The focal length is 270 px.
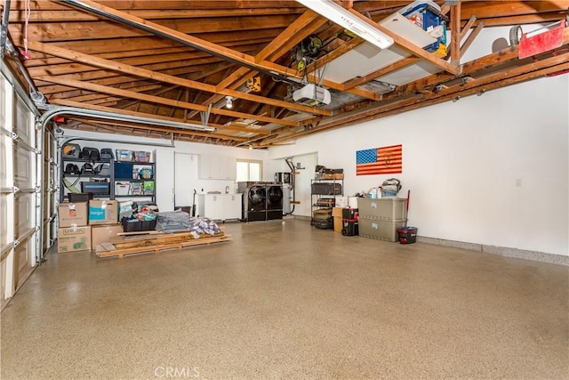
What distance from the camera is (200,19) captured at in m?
3.04

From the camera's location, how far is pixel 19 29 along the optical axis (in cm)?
272

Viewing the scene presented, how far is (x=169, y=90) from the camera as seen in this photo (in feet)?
18.0

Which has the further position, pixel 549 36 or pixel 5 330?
pixel 549 36

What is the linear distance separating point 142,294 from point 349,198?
536 centimetres

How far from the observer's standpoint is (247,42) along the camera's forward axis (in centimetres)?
352

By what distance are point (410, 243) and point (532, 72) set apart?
350 cm

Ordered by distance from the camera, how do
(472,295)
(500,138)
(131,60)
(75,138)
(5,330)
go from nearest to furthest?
(5,330), (472,295), (131,60), (500,138), (75,138)

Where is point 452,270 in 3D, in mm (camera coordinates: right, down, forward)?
(2381, 1149, 3766)

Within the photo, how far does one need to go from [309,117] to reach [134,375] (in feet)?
20.8

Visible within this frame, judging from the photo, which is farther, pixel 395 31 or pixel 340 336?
pixel 395 31

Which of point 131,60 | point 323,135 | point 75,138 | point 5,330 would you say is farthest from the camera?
point 323,135

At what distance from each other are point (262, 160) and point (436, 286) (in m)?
8.81

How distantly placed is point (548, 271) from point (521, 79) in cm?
288

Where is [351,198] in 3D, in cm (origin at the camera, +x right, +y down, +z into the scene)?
(177, 23, 698)

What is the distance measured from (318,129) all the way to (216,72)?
400 centimetres

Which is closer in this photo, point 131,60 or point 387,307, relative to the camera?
point 387,307

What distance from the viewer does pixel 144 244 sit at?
4855 millimetres

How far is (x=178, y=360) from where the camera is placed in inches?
70.3

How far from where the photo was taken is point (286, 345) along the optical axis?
1.97 m

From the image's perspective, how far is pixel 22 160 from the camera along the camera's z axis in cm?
347

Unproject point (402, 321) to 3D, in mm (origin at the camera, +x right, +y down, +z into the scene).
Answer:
(1031, 1152, 2320)

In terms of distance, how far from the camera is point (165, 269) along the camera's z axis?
384cm
